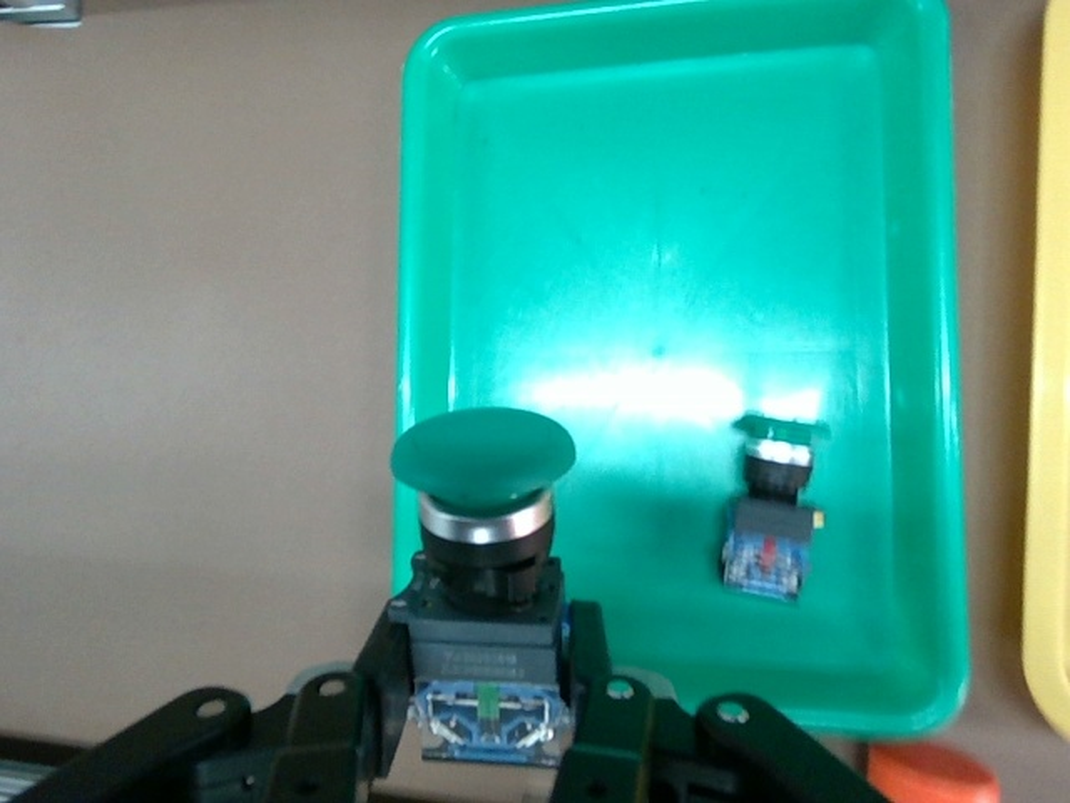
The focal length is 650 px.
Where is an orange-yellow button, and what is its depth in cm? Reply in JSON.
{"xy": [923, 770], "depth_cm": 25.8}
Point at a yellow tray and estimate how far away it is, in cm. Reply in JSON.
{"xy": [1039, 648], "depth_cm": 25.7}
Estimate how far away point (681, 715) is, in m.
0.116
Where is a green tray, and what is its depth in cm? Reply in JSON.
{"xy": [677, 209], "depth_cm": 31.8}
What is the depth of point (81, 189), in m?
0.380
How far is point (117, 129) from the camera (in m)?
0.378
